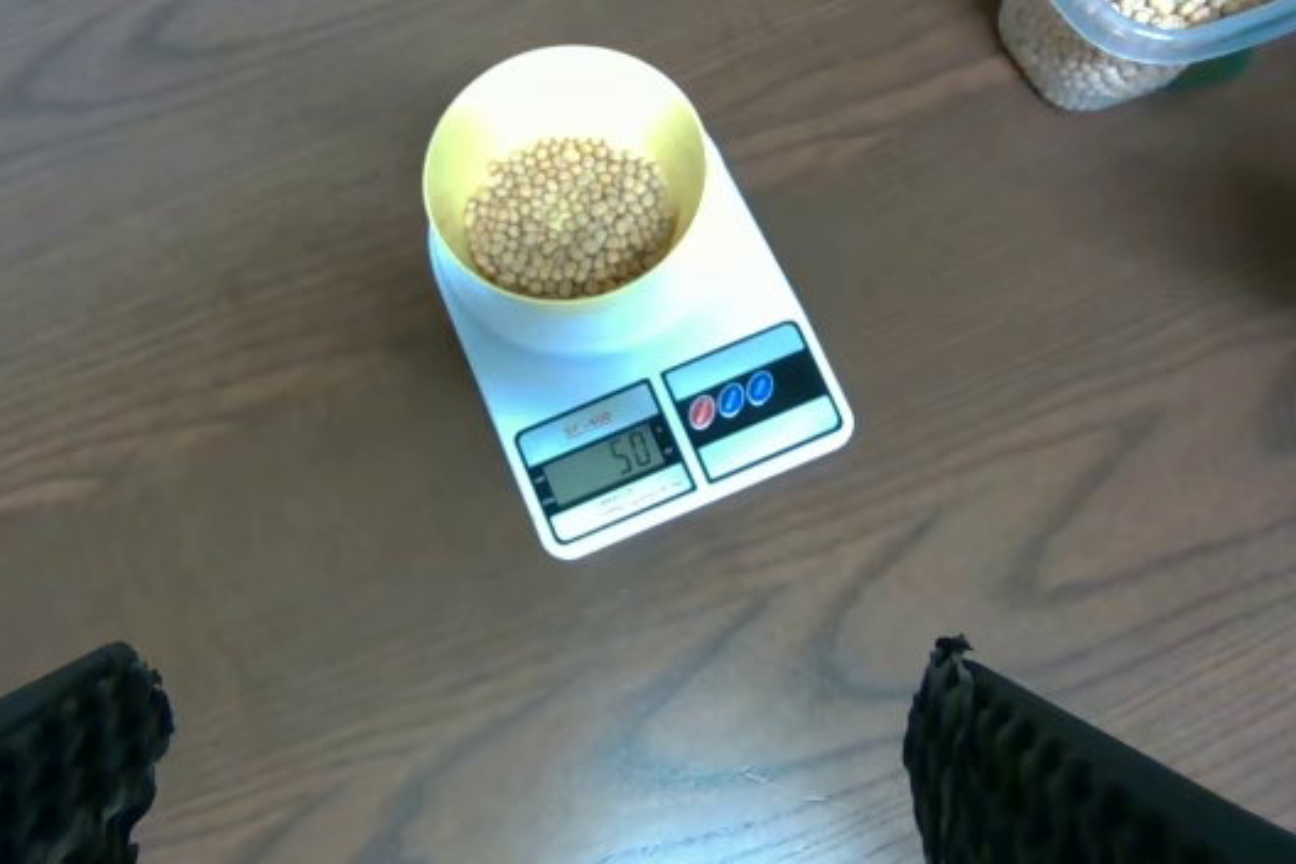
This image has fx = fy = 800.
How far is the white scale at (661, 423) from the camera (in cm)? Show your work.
True size ≈ 15.1 cm
Edges: (487, 404), (788, 283)
Size in the image = √((788 - 487)² + (404 - 283)²) = 324 px
Depth = focal length × true size / size in the image = 800 × 15.1 / 324 = 37.3 cm
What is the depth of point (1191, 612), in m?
0.340
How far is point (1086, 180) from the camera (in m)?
0.395
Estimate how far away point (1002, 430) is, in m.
0.367
